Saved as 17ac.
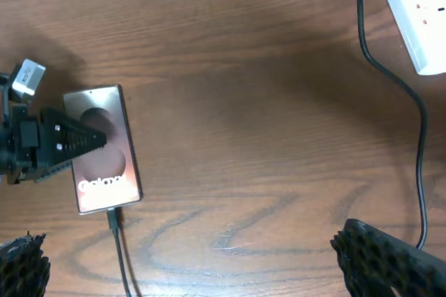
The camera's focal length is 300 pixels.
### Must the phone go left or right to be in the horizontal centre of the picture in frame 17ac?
Right

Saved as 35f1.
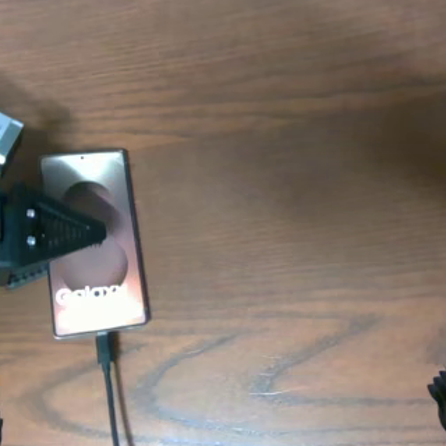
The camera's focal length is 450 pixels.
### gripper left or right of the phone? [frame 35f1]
Right

